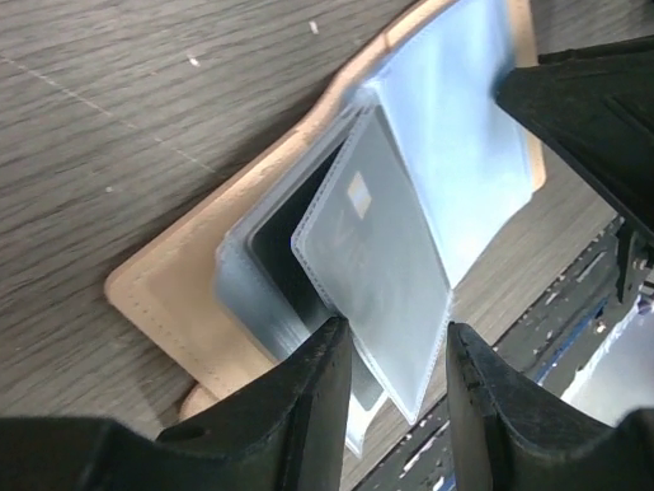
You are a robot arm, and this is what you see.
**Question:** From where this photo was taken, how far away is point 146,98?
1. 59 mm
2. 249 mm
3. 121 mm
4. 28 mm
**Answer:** 3.

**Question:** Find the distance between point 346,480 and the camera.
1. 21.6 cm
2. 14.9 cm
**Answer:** 1.

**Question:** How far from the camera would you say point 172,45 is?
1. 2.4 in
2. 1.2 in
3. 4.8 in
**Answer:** 3.

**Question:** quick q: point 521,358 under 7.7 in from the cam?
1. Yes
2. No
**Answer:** 2.

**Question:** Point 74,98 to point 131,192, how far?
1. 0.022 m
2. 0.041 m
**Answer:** 1.

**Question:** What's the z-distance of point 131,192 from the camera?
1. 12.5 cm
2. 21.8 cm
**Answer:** 1.

